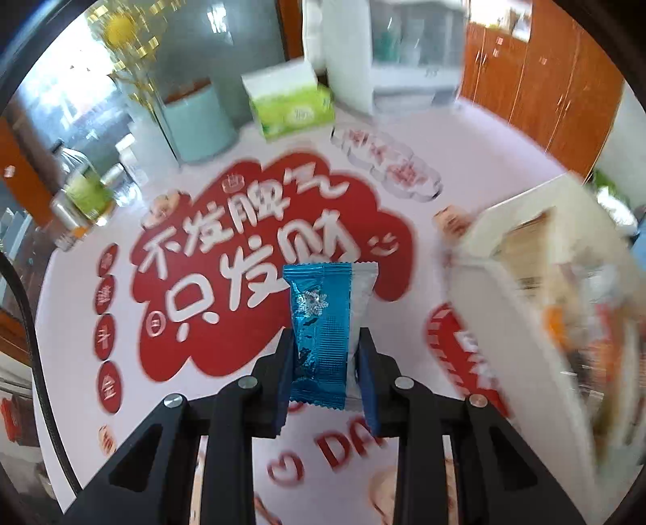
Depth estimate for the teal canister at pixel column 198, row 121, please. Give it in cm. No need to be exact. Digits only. 30
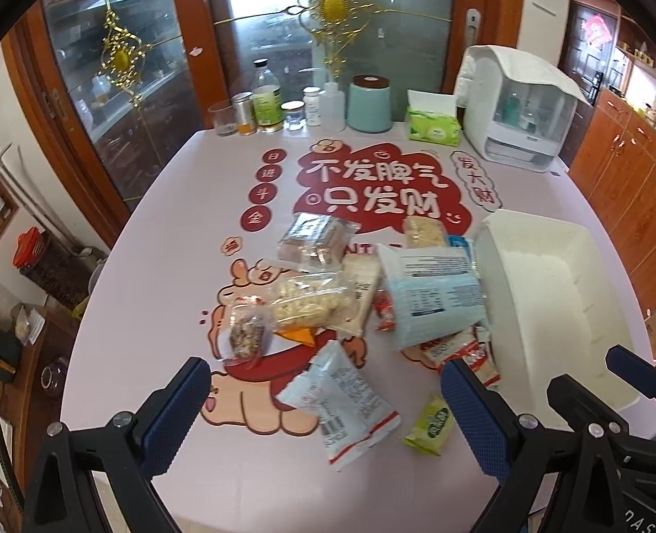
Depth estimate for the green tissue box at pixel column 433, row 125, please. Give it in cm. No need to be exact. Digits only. 58
